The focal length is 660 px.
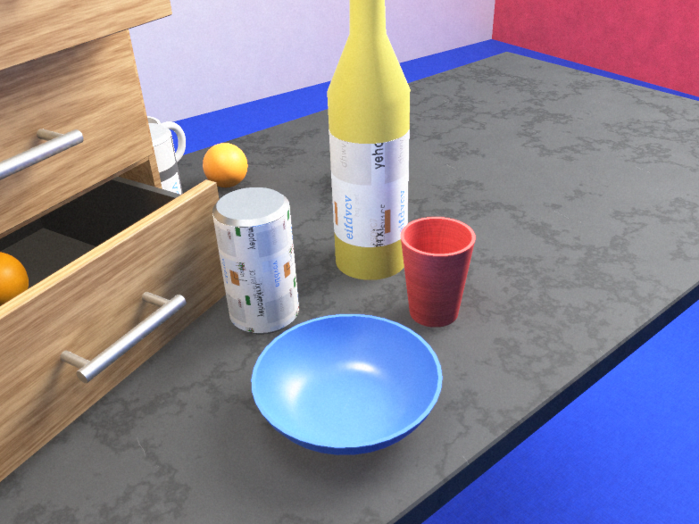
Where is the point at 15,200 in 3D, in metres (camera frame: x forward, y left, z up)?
(0.502, 0.254, 0.047)

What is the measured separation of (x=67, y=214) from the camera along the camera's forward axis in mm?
722

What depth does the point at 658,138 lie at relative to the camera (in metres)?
0.945

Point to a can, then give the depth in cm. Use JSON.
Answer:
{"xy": [257, 259], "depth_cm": 55.9}

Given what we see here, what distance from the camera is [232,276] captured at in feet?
1.886

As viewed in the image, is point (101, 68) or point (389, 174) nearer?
point (101, 68)

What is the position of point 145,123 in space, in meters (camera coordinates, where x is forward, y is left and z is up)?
(0.596, 0.184, 0.125)

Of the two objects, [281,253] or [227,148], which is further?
[227,148]

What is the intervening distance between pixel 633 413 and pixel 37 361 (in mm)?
1400

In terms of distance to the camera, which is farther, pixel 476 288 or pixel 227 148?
pixel 227 148

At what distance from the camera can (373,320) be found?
0.561 m

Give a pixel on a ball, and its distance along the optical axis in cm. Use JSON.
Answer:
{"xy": [225, 165], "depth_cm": 82.1}

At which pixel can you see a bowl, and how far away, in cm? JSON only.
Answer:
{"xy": [346, 383], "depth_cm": 54.6}

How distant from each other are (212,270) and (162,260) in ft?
0.230

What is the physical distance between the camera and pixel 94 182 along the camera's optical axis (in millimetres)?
563

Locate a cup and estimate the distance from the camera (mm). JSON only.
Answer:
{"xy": [436, 271], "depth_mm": 566}

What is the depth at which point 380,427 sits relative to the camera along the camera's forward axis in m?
0.506

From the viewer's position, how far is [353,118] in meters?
0.582

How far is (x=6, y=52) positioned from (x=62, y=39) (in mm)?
41

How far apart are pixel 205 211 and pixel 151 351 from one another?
13.1 centimetres

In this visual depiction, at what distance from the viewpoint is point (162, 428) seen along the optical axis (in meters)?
0.517
